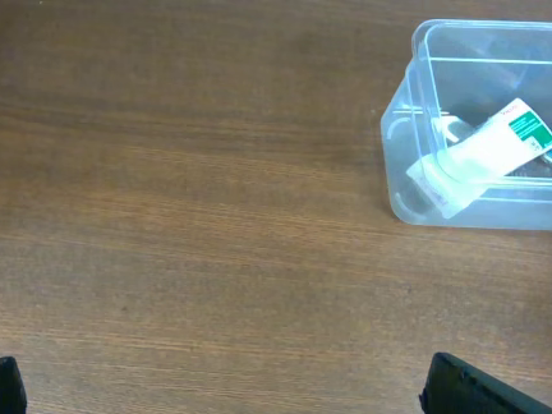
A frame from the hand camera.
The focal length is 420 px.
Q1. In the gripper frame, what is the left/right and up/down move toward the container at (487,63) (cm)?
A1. 21.3 centimetres right, 4.8 centimetres up.

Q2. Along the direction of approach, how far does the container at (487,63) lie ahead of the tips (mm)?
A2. 295 millimetres.

